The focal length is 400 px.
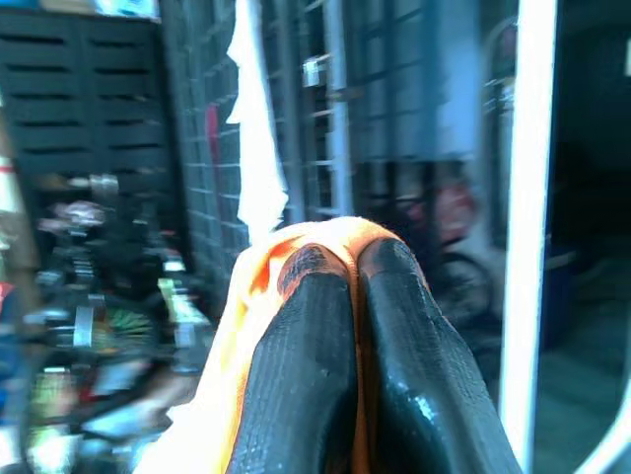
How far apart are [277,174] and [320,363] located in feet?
3.648

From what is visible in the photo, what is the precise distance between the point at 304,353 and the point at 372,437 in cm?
1.9

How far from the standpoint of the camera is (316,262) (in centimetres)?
7.9

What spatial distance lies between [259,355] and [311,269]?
0.070ft

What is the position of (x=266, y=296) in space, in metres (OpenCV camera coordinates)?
(-0.012, 0.016, 0.096)

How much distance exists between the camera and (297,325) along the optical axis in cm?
6.2

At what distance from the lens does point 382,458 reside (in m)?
0.069

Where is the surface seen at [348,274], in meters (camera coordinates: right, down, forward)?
(0.006, 0.009, 0.079)

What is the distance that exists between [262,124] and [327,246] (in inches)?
44.15

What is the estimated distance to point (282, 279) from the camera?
0.085 meters

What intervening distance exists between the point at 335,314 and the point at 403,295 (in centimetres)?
1.2

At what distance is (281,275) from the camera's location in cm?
8.8

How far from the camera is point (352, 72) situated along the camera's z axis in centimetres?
91.7

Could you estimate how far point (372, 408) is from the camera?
0.203ft

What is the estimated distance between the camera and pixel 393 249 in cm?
8.4

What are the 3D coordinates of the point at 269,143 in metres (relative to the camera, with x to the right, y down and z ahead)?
(-0.132, -0.248, 1.149)

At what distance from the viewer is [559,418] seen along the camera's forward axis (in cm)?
82.5

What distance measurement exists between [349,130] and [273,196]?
34.9 centimetres
